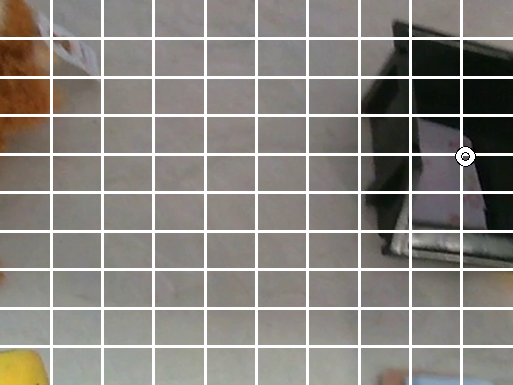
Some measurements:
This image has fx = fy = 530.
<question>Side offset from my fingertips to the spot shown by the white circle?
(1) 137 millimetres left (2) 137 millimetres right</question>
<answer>(2) 137 millimetres right</answer>
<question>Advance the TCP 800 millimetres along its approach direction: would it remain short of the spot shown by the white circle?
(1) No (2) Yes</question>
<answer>(1) No</answer>
